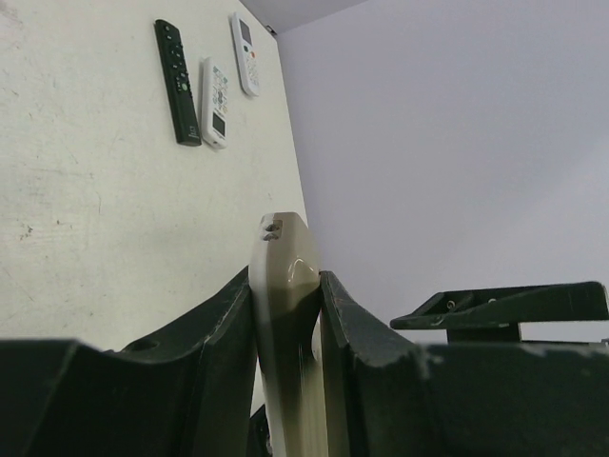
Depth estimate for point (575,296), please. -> About 215 millimetres.
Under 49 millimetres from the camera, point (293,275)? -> No
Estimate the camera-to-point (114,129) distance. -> The camera is 366 millimetres from point (114,129).
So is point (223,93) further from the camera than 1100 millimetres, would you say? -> No
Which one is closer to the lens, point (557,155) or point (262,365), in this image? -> Point (262,365).
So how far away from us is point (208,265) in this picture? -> Roughly 477 millimetres.
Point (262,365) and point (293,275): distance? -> Somewhere around 36 millimetres.
